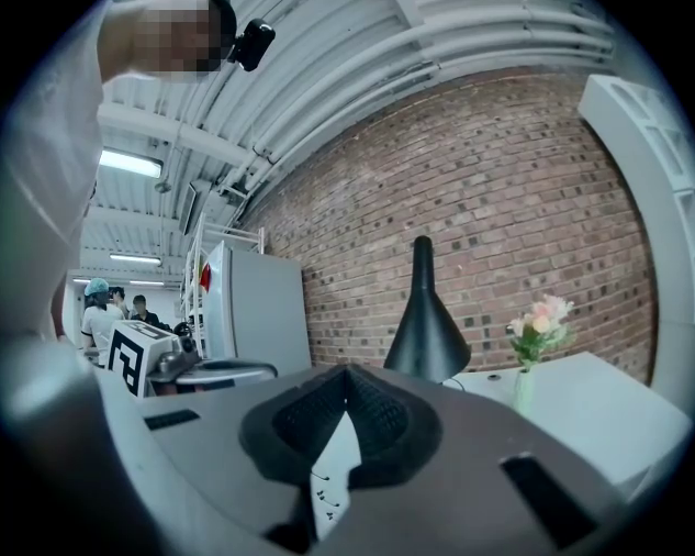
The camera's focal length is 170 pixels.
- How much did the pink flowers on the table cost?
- Can't tell from the photo.
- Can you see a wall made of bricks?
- Yes, you can.
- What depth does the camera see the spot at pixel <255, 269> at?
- 857 mm
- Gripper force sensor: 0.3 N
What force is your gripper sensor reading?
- My gripper force sensor reads 0.3 N.
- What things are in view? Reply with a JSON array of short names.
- ["brick wall", "black cone-shaped object", "flowers", "white table", "ceiling pipes", "ceiling lights", "people", "black-and-white marker", "gripper"]
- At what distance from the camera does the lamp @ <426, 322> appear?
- 239 mm
